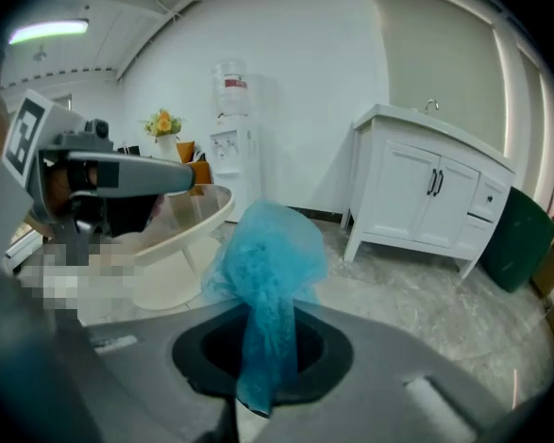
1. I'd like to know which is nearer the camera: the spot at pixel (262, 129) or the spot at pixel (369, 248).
spot at pixel (369, 248)
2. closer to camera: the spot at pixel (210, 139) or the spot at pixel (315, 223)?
spot at pixel (210, 139)
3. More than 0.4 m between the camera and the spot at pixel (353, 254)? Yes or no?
yes
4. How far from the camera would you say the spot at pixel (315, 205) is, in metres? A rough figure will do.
1.25
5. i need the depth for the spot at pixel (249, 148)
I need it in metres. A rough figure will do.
1.02
